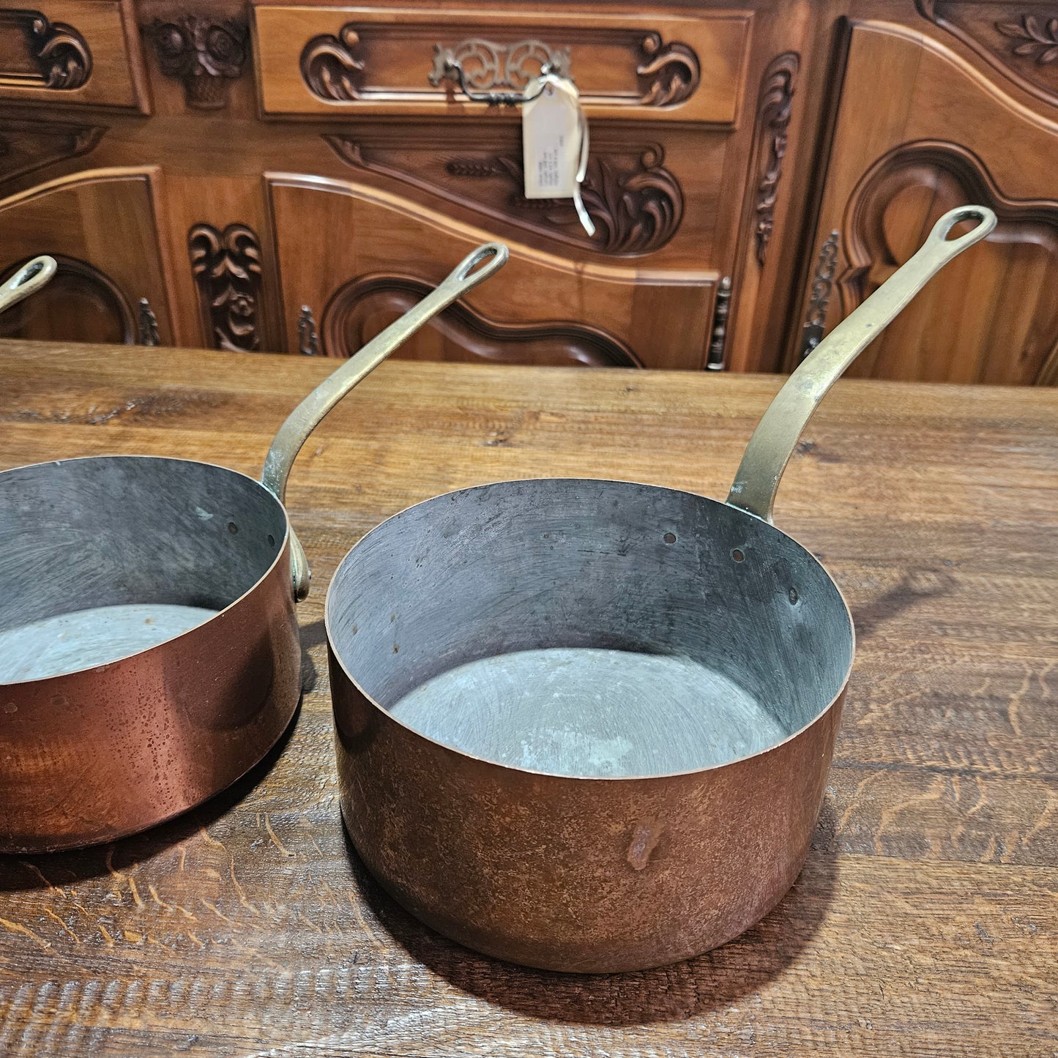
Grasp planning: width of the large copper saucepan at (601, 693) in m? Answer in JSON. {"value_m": 0.22}
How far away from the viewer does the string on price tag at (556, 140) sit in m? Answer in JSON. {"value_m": 1.21}
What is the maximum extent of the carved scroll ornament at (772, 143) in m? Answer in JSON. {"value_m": 0.18}
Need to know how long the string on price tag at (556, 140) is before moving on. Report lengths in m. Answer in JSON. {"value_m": 0.15}
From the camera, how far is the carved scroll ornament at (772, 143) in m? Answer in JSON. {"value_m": 1.22}
